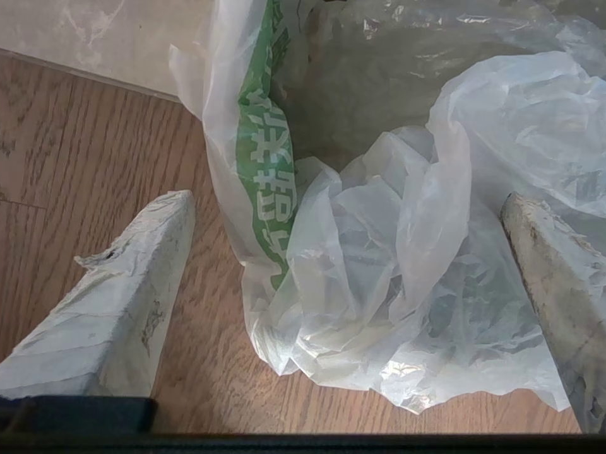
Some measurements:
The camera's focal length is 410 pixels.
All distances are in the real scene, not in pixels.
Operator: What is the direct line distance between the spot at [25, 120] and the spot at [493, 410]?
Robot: 22.7in or so.
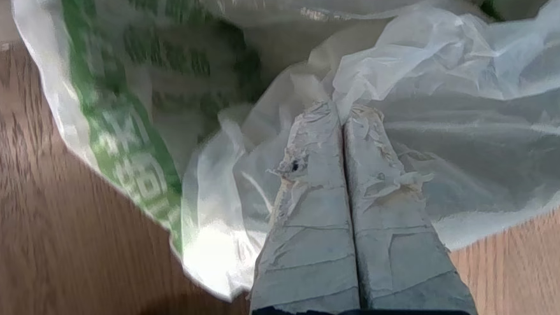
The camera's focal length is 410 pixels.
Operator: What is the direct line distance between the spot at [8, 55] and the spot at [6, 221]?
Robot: 7.8in or so.
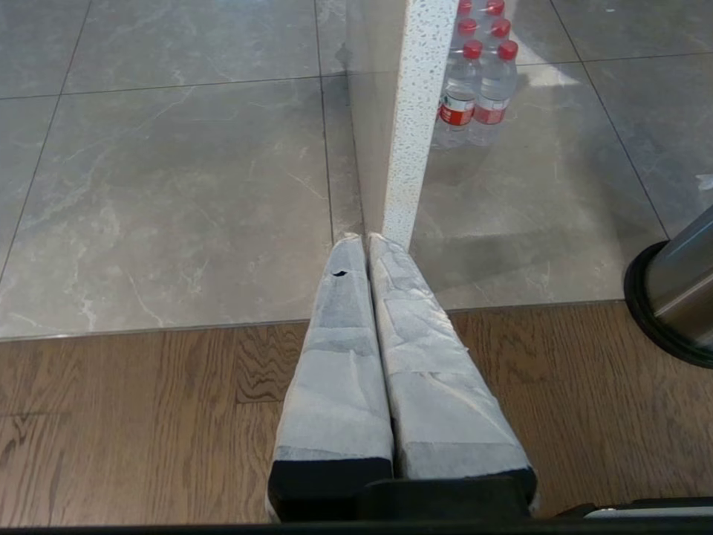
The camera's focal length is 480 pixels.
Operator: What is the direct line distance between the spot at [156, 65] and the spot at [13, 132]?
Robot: 13.9in or so.
